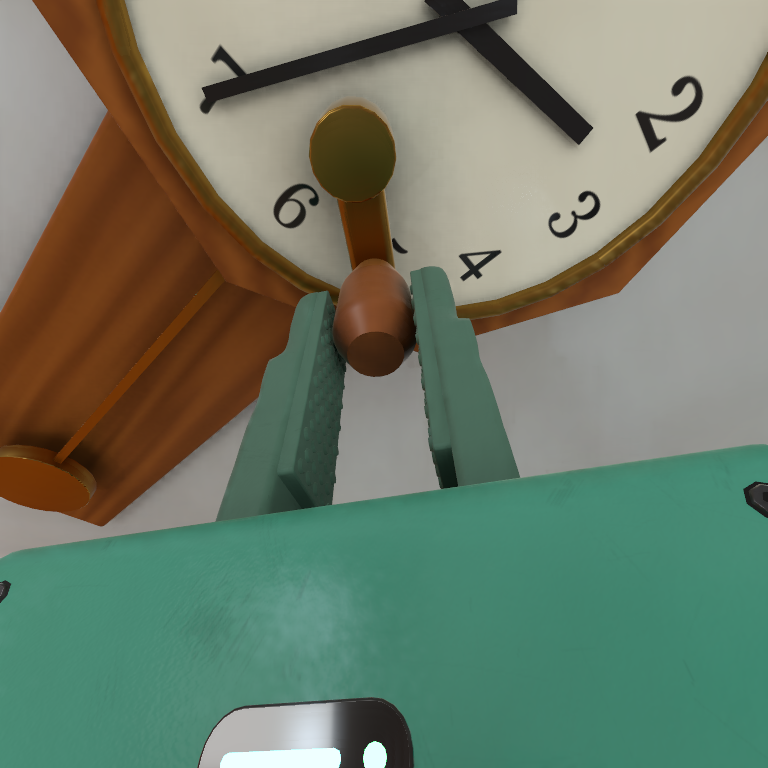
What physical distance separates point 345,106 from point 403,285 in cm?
5.1

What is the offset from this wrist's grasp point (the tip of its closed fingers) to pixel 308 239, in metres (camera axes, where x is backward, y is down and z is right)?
(-0.019, -0.024, -0.028)

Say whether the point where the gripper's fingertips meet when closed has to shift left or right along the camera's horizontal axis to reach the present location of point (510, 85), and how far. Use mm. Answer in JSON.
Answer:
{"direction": "right", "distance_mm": 44}

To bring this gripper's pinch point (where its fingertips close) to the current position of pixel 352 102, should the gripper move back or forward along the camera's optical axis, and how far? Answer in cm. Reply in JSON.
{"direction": "back", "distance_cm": 3.0}

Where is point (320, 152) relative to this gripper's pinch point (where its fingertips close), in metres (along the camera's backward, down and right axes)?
(0.026, -0.034, -0.016)

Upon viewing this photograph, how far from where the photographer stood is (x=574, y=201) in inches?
6.04

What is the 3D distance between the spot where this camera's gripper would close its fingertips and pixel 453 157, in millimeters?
55

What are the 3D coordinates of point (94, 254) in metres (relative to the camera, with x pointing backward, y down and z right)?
(-0.229, -0.075, -0.168)

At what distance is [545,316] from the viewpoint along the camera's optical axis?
28.3 centimetres

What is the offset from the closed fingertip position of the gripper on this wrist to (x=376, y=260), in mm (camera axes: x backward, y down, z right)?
(7, -8, 0)

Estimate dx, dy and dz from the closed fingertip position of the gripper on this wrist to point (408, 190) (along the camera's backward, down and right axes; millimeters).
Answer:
(-7, -39, 12)

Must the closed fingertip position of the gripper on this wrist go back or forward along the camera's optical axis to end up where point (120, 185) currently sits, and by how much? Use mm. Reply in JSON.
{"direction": "forward", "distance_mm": 63}

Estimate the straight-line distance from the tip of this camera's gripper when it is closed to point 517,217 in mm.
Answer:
66

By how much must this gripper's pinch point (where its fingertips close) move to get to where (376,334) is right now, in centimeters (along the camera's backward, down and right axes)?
(3.6, 2.1, 0.1)

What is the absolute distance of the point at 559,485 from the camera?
4.6cm

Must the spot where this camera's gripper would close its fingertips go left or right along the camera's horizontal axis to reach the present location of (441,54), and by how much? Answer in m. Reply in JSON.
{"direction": "right", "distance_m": 0.020}

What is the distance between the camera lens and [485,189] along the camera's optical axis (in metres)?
0.15

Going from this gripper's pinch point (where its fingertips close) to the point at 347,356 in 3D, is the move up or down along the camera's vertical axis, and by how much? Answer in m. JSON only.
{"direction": "down", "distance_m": 0.026}

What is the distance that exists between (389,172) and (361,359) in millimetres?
58
